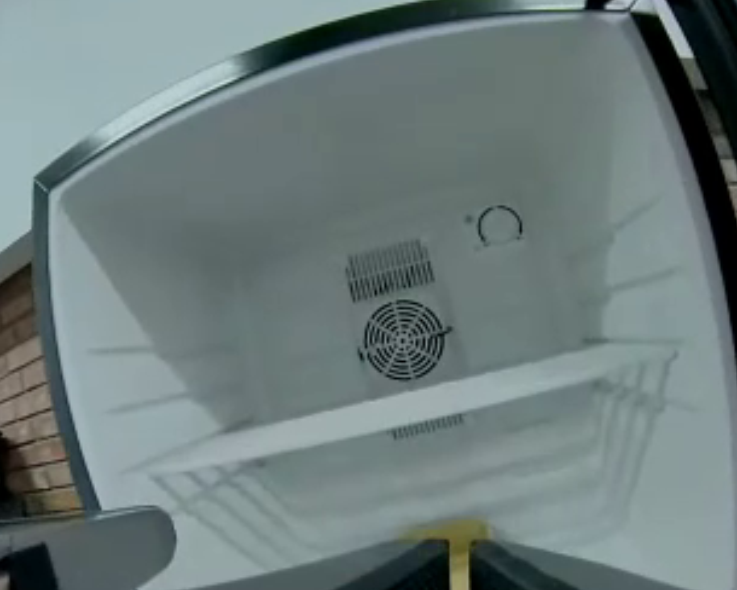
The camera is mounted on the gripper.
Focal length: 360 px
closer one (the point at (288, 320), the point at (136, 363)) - the point at (136, 363)
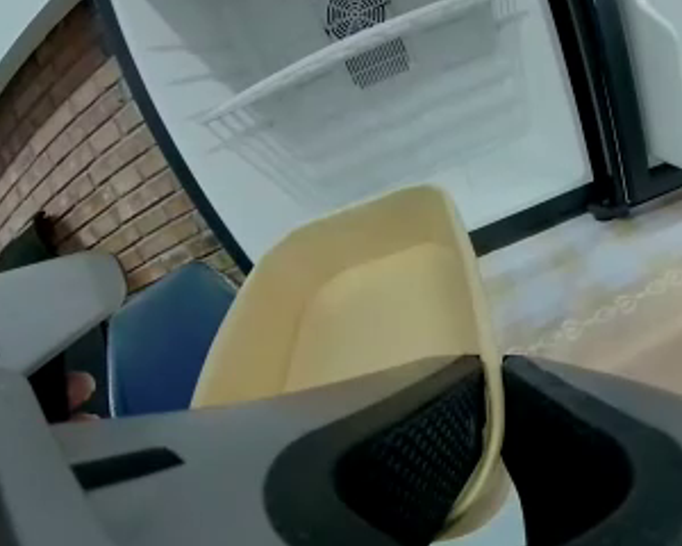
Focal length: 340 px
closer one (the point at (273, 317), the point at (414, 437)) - the point at (414, 437)
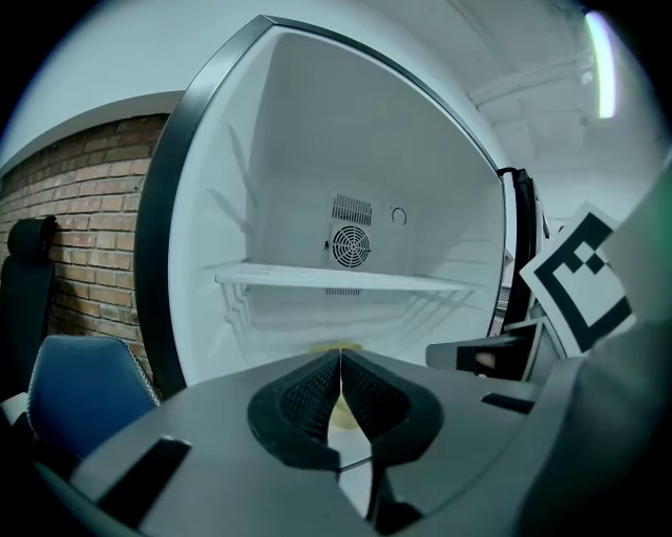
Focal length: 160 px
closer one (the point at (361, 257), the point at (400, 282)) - the point at (400, 282)
